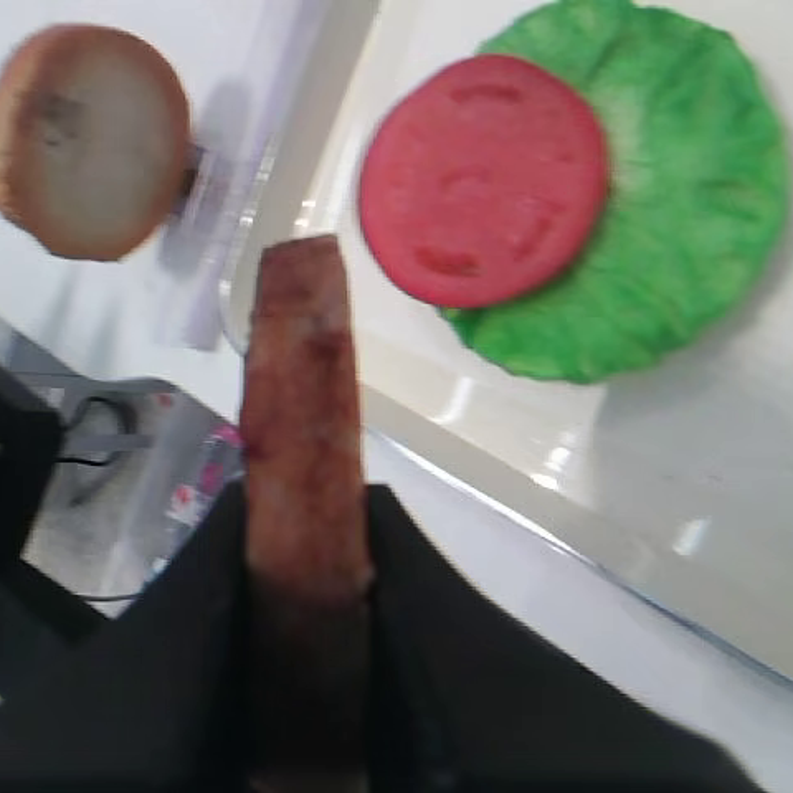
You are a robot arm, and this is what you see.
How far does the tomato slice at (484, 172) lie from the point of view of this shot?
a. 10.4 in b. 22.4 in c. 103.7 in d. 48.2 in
a.
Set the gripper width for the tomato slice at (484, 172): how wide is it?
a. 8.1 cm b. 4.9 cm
a.
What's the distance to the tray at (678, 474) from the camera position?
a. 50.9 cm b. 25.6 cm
b.
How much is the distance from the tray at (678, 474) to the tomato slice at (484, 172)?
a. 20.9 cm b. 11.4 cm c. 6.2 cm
b.
